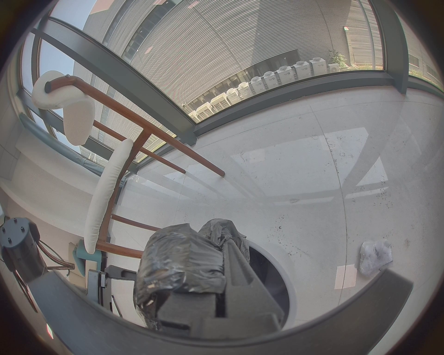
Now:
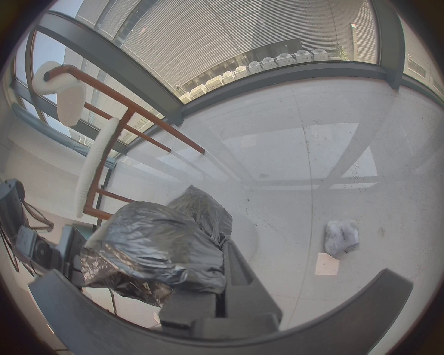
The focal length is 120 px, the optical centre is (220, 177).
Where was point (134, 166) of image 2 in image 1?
[145, 185]
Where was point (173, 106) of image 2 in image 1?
[185, 125]
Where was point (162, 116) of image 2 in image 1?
[174, 135]
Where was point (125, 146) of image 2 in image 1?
[135, 165]
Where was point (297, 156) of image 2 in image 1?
[326, 177]
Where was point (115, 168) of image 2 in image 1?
[124, 186]
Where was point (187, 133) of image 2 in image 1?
[202, 153]
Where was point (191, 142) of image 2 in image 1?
[210, 165]
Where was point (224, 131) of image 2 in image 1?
[244, 150]
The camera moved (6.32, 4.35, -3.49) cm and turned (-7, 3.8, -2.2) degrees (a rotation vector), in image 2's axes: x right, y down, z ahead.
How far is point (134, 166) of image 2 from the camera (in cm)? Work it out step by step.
Same point in image 1: (145, 185)
Lens distortion: too large to triangulate
Estimated depth ≈ 117.9 cm
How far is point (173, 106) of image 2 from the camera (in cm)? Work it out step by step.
Same point in image 1: (185, 125)
Lens distortion: too large to triangulate
Estimated depth ≈ 78.3 cm
